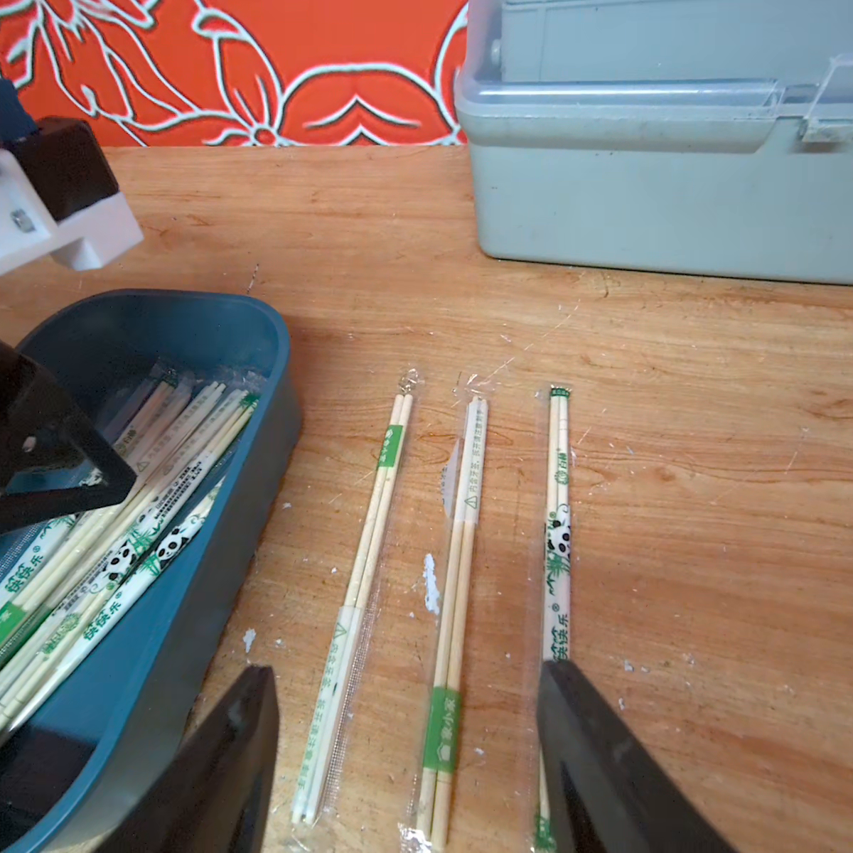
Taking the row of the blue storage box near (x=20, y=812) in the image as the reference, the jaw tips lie above it.
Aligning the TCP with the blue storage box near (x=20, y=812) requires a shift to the left.
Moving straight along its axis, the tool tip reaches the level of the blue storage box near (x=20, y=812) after 2 inches.
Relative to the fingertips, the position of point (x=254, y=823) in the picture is lower.
